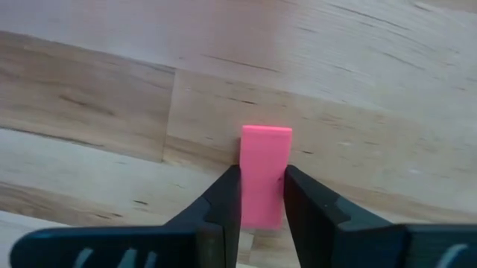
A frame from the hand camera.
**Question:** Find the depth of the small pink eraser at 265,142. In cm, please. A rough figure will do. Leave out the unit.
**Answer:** 9

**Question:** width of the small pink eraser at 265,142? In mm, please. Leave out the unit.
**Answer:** 16

